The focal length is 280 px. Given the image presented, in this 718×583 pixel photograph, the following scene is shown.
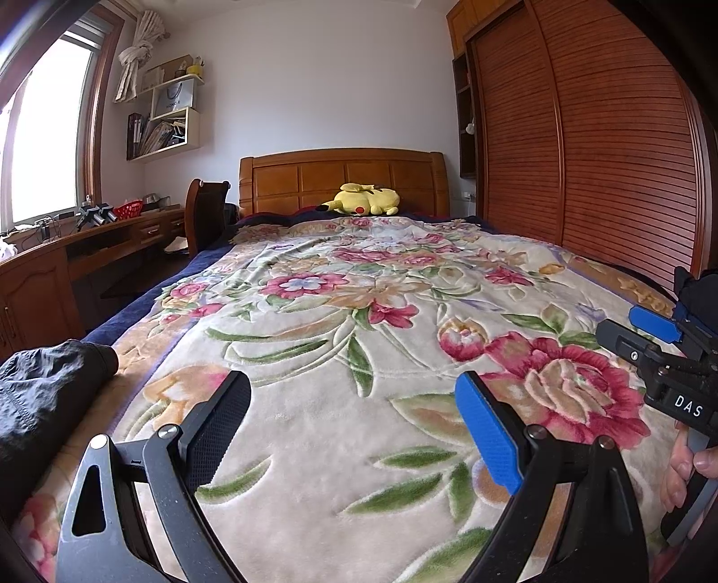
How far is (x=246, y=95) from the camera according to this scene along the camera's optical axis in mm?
1446

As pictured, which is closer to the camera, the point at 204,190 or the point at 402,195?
the point at 204,190

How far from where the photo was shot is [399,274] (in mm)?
693

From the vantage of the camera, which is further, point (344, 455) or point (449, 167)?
point (449, 167)

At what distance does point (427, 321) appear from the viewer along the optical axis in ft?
1.47

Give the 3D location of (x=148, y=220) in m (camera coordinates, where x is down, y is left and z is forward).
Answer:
(-0.448, 1.134, 1.189)

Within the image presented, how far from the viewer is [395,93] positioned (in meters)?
1.55

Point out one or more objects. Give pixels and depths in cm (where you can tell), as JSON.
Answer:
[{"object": "floral blanket", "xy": [341, 323], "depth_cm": 45.2}, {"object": "crumpled black garment", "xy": [41, 395]}]

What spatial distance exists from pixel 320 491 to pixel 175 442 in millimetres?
159

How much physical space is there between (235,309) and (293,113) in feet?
5.48

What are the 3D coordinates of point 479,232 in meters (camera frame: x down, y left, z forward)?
(-0.337, -0.620, 1.222)

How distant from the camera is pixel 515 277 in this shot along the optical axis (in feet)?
2.05

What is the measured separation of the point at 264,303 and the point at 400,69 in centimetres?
200.5

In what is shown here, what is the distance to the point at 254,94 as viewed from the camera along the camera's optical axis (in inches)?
57.26

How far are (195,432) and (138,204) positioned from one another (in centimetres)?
182.4

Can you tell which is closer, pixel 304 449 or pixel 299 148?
pixel 304 449

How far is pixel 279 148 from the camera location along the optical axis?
1.63 meters

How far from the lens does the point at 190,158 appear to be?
155.8cm
